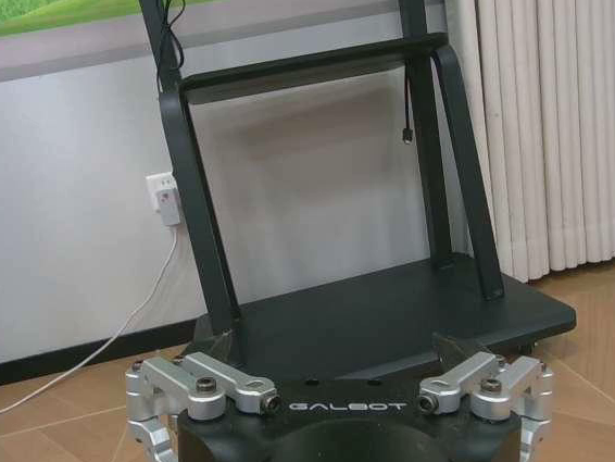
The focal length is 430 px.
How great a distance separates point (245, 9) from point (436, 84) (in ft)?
1.53

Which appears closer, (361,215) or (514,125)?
(514,125)

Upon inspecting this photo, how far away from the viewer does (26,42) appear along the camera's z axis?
3.027 feet

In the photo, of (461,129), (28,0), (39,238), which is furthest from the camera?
(39,238)

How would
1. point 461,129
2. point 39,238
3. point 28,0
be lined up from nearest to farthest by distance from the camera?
point 461,129, point 28,0, point 39,238

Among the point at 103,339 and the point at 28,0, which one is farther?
the point at 103,339

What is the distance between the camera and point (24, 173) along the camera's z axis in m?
0.98

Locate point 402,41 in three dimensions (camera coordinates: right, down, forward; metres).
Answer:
(0.163, -0.323, 0.734)

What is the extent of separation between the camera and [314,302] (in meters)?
0.98

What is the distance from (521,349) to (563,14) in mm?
708

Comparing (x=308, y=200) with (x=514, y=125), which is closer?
(x=514, y=125)

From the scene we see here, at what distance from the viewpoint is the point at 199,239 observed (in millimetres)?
758

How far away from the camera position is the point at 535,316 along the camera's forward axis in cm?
74.2

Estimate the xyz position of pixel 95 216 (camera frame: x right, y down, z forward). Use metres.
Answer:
(-0.506, -0.033, 1.017)

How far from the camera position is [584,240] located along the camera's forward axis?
1019 millimetres

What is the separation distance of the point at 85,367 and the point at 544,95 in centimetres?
127.6

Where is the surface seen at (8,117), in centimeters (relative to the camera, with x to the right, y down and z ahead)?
(-66.1, -24.9, 94.8)

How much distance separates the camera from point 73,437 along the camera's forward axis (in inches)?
31.67

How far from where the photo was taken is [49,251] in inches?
40.18

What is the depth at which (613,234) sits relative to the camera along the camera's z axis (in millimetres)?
1025

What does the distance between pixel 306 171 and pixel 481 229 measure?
43.8 cm

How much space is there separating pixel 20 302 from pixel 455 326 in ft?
3.31

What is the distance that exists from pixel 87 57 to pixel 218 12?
0.30 meters
